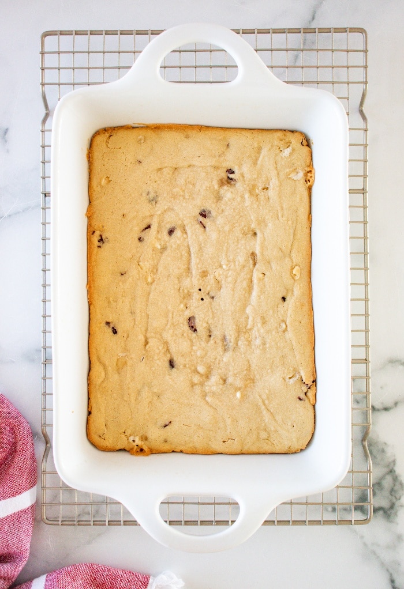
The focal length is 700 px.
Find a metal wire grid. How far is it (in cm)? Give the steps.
Position in the image: (214, 63)
Edge pixels: (214, 46), (232, 523)
Span in pixels = sqrt((232 - 214)**2 + (523 - 46)**2) = 477 px
Physical span ~ 42.8 cm
Distance from the camera = focal length * physical span / span in pixels = 700 * 42.8 / 477 = 62.8 cm
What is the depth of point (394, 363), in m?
0.63
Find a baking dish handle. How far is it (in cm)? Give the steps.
Position in the image: (198, 34)
Edge pixels: (138, 56), (261, 59)
Span in pixels = sqrt((261 - 138)**2 + (59 - 56)**2) = 123 px
Physical span ~ 9.4 cm
Distance from the camera = focal length * physical span / span in pixels = 700 * 9.4 / 123 = 53.5 cm
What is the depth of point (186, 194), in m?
0.59
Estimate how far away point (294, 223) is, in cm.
59.5
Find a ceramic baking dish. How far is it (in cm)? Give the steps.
Position in the image: (326, 289)
Edge pixels: (199, 24), (203, 551)
Span in pixels = sqrt((203 - 199)**2 + (551 - 24)**2) = 527 px
Physical span ~ 42.6 cm
Distance from the camera = focal length * physical span / span in pixels = 700 * 42.6 / 527 = 56.6 cm
